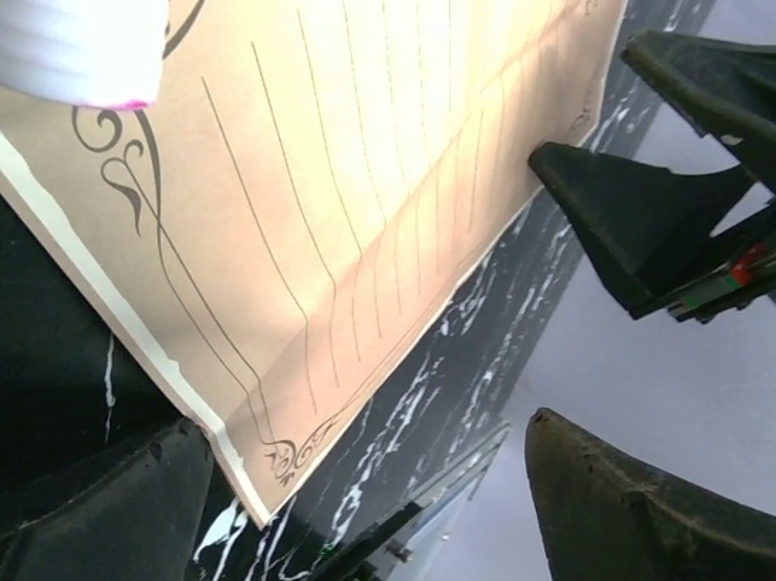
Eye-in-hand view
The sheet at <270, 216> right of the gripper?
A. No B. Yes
A

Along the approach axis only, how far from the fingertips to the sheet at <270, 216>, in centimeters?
2.5 centimeters.

